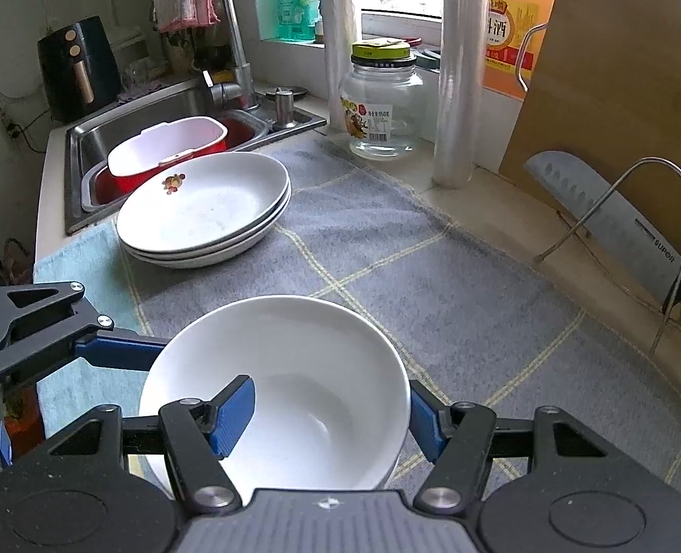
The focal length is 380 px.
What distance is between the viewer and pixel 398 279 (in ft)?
1.092

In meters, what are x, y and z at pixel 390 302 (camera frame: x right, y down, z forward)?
(0.042, 0.021, 0.315)

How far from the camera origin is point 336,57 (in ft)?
1.639

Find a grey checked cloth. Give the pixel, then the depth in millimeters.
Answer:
[444,298], 314 millimeters

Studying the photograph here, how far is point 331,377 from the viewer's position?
0.531 feet

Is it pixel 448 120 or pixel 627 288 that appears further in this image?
pixel 448 120

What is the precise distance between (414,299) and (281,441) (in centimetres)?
19.0

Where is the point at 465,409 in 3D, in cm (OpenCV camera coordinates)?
(3.4, 3.6, 9.6)

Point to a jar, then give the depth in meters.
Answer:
(383, 108), 0.442 meters

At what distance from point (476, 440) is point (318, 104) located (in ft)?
2.319

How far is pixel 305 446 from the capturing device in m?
0.153

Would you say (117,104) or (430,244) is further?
(117,104)

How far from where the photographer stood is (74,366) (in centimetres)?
27.4

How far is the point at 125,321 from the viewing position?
307mm

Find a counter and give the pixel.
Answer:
(476, 201)

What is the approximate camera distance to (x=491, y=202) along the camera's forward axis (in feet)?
1.381

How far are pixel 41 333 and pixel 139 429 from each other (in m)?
0.084

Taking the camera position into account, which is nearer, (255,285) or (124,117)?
(255,285)

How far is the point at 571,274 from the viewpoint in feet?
1.075

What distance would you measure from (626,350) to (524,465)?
0.150 metres
